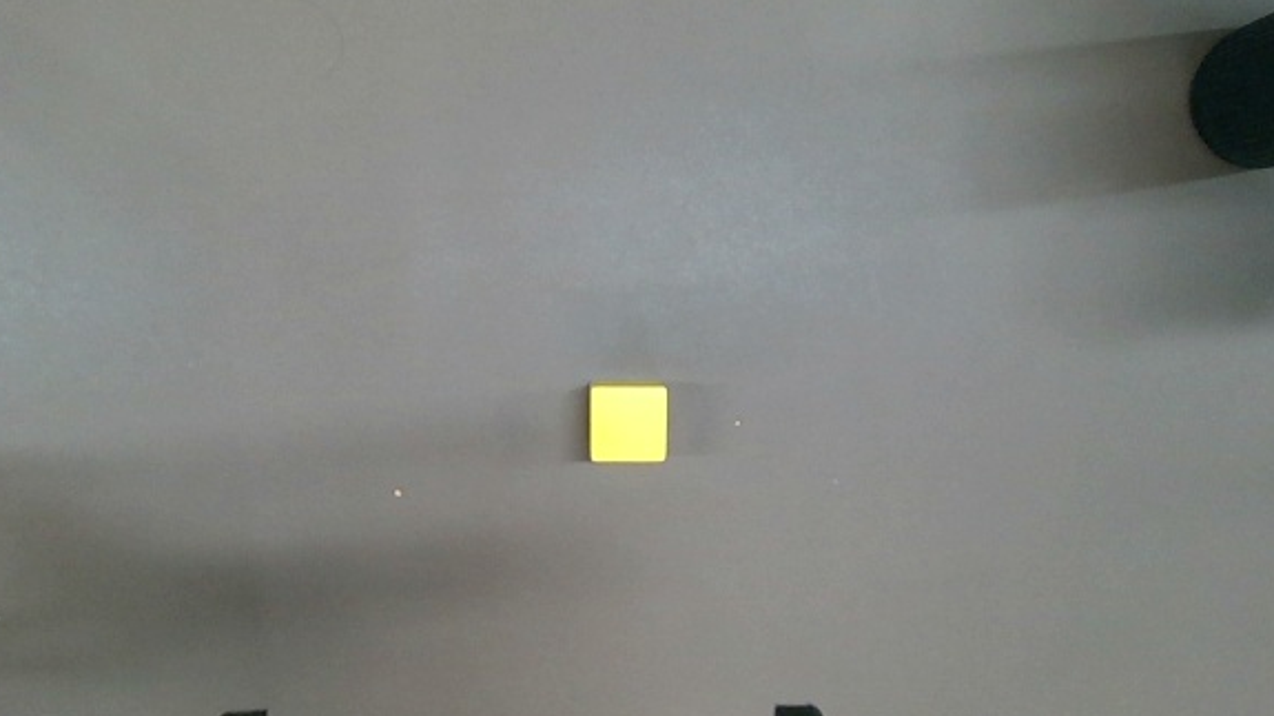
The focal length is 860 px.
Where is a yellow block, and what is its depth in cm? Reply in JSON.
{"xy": [625, 408], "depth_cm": 57.2}
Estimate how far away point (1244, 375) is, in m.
0.594
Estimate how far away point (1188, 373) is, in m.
0.595
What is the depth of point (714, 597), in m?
0.621
